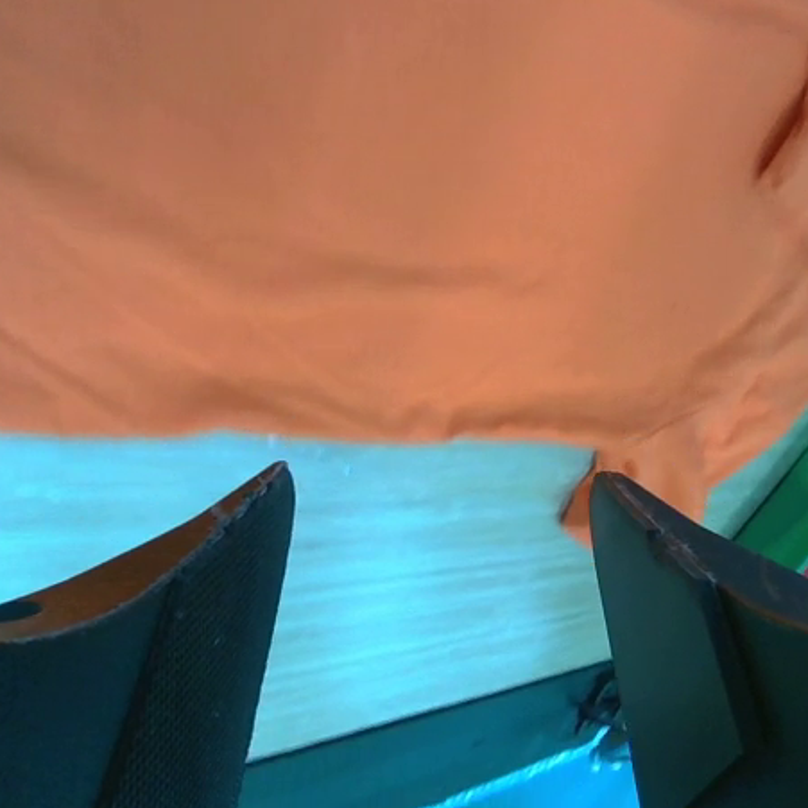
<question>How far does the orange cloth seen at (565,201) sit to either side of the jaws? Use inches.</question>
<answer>Right: 2.0 in.</answer>
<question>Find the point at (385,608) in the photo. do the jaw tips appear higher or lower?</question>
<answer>Higher.</answer>
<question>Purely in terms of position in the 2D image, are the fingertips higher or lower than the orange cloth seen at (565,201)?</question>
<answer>Lower.</answer>
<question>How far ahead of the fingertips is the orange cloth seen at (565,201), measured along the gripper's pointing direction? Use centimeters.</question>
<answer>18.4 cm.</answer>
